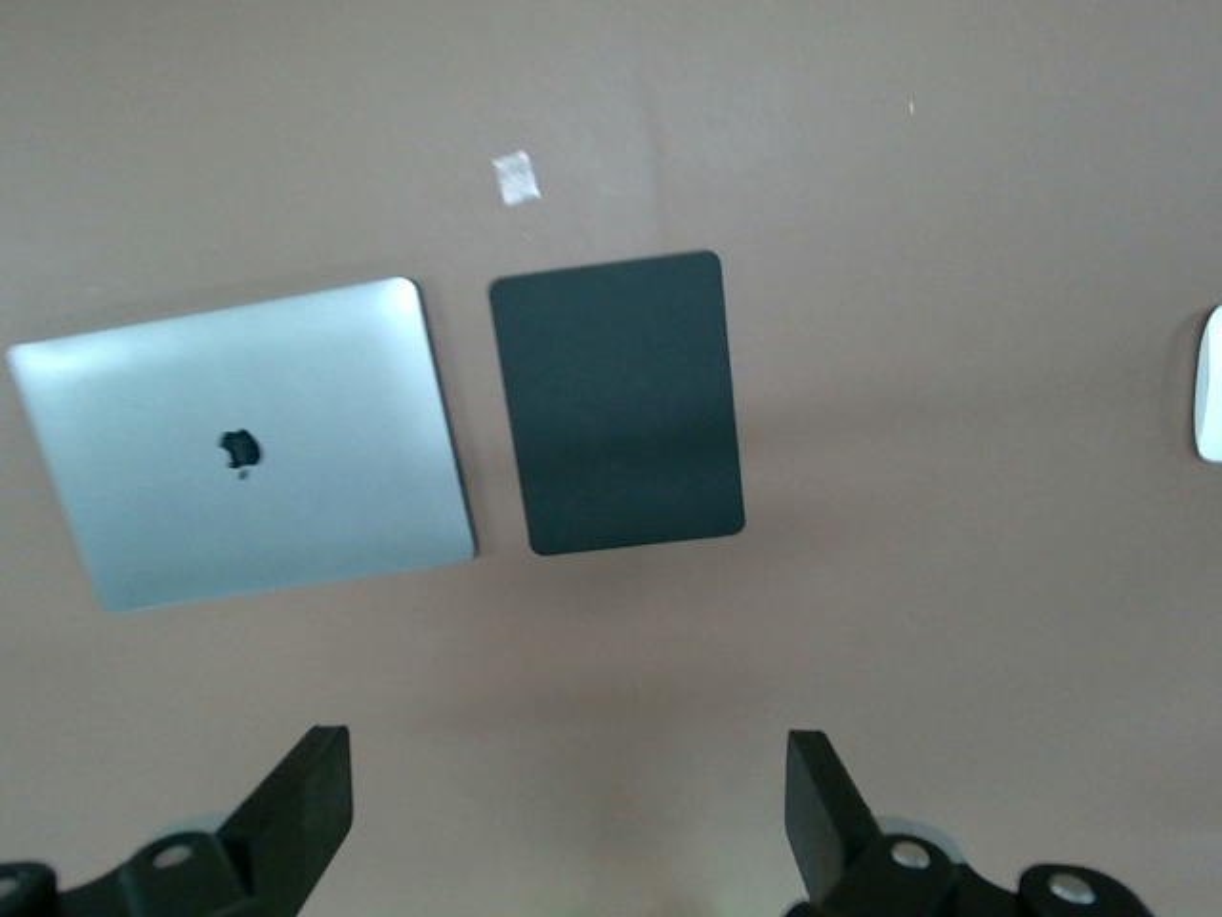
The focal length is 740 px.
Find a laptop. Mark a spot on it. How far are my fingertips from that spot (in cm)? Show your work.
Where the fingertips would meet: pixel (570, 746), depth ≈ 16.4 cm
Laptop: pixel (260, 447), depth ≈ 54.5 cm
Forward = object depth - fingertip depth = 54.5 - 16.4 = 38.1 cm
Right of the fingertips ≈ -25.3 cm
Down from the fingertips ≈ -7.6 cm
Distance = √(forward² + right² + down²) = √(38.1² + (-25.3)² + (-7.6)²) = 46.4 cm
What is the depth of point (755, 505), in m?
0.55
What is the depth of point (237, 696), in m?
0.61
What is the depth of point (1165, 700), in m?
0.58
